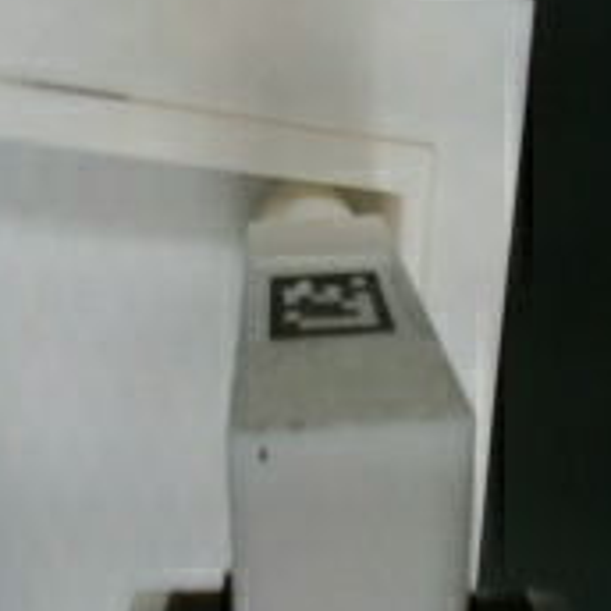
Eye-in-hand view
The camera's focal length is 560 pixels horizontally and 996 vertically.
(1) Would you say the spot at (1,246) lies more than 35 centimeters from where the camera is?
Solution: nope
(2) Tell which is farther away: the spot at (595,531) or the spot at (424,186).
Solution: the spot at (595,531)
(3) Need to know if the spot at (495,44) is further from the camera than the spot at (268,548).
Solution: yep
